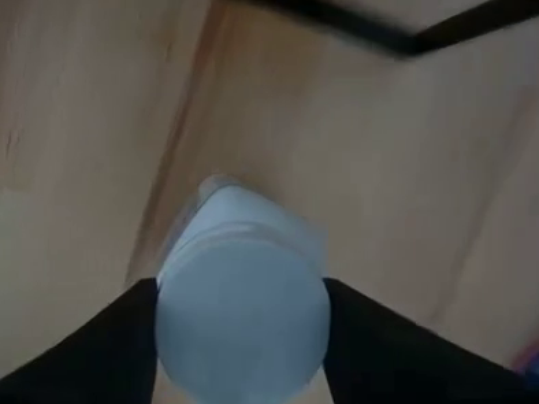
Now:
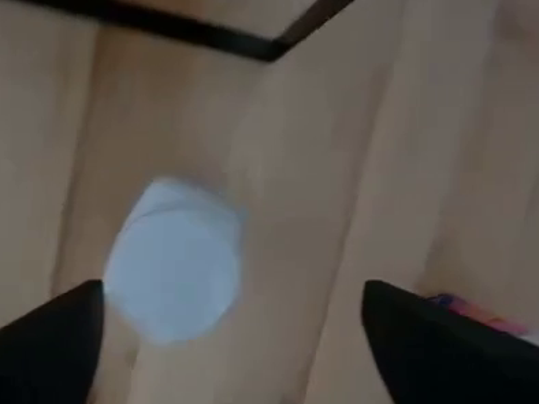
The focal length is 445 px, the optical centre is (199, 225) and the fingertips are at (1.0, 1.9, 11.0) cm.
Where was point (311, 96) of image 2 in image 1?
[447, 105]
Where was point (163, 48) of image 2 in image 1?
[286, 28]
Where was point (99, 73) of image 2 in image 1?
[207, 51]
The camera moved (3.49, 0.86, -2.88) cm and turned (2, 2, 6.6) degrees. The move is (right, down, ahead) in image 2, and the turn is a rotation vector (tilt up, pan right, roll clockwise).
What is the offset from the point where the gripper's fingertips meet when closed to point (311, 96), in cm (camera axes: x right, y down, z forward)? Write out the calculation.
In image 1: (447, 105)
Lens distortion: small
Without the rotation = (447, 105) rotated by (-2, -2, -6.6) degrees = (411, 98)
Parallax in x = 411 − 311 = 100 px
Pixels from centre = 411 − 199 = 212 px
Depth = (focal length × move right − pixels from centre × move ahead) ÷ parallax = (445 × 3.49 − 212 × (-2.88)) ÷ 100 = (1553.05 − (-610.56)) ÷ 100 = 2163.61 ÷ 100 = 21.6 cm
Right of the camera = (x − centre x) × depth ÷ focal length = (311 − 199) × 21.6 ÷ 445 = 5.4 cm
Down from the camera = (y − centre y) × depth ÷ focal length = (96 − 225) × 21.6 ÷ 445 = -6.3 cm
Offset = (right, down, depth) − fingertips = (5.4, -6.3, 21.6) − (1.0, 1.9, 11.0) = (4.4, -8.2, 10.6) cm
Would closing now pinch that exact spot? no
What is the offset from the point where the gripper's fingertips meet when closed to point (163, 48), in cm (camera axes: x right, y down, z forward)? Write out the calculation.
In image 1: (286, 28)
Lens distortion: small
Without the rotation = (286, 28) rotated by (-2, -2, -6.6) degrees = (247, 40)
Parallax in x = 247 − 163 = 84 px
Pixels from centre = 247 − 199 = 48 px
Depth = (focal length × move right − pixels from centre × move ahead) ÷ parallax = (445 × 3.49 − 48 × (-2.88)) ÷ 84 = (1553.05 − (-138.24)) ÷ 84 = 1691.29 ÷ 84 = 20.1 cm
Right of the camera = (x − centre x) × depth ÷ focal length = (163 − 199) × 20.1 ÷ 445 = -1.6 cm
Down from the camera = (y − centre y) × depth ÷ focal length = (48 − 225) × 20.1 ÷ 445 = -8.0 cm
Offset = (right, down, depth) − fingertips = (-1.6, -8.0, 20.1) − (1.0, 1.9, 11.0) = (-2.6, -9.9, 9.1) cm
Would closing now pinch that exact spot? no
